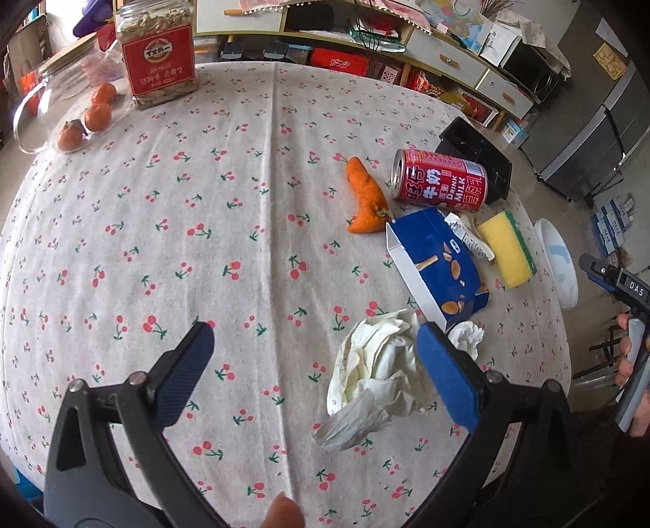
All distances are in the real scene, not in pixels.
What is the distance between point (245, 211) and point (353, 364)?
0.432ft

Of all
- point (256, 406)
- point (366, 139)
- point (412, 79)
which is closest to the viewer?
point (256, 406)

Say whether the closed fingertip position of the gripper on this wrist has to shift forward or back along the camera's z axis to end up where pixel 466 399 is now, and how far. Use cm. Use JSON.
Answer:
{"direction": "back", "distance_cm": 7.0}

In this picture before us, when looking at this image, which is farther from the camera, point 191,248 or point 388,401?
point 191,248

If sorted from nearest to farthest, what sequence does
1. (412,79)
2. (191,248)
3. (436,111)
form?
(191,248)
(436,111)
(412,79)

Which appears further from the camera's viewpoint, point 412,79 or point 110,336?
point 412,79

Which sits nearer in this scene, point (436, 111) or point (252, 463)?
point (252, 463)

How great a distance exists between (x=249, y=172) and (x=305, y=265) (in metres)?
0.095

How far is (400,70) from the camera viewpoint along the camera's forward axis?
944mm

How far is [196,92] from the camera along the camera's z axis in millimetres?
242

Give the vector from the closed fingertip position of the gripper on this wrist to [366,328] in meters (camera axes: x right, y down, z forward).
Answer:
(0.030, 0.008, 0.009)

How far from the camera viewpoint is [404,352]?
0.123 m

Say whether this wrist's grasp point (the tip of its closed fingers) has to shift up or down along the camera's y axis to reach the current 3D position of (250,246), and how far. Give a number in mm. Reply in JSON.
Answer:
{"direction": "up", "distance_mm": 41}

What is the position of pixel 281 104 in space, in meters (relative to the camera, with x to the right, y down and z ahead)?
(-0.039, -0.175, 0.252)

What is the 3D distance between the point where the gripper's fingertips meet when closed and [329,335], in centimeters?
3.8

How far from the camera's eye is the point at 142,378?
0.063m

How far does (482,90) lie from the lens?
909 millimetres

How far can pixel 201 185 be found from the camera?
18.6 centimetres

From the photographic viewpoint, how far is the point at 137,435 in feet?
0.129

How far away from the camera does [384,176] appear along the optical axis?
0.790 feet

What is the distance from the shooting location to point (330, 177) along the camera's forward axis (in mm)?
223

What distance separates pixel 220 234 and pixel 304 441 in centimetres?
15.2

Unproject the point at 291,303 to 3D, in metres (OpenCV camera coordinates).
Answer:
(-0.015, 0.032, 0.163)

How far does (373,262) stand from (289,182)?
9.7 cm

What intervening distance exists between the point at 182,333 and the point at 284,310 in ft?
0.229

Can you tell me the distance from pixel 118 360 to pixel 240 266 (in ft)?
0.371

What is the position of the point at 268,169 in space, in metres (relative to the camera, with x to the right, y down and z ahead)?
(-0.040, -0.073, 0.204)
